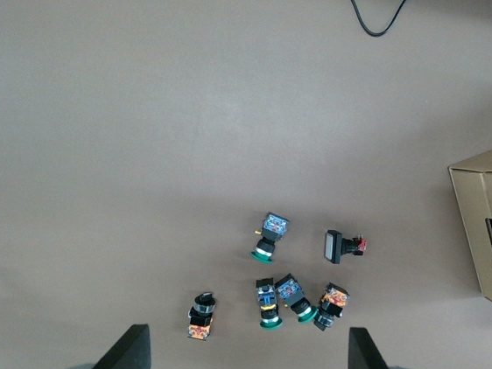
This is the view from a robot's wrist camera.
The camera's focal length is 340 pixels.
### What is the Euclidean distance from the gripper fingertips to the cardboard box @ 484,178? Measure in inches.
17.6 in

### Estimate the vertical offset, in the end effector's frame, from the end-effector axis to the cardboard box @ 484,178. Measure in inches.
up by 2.7 in

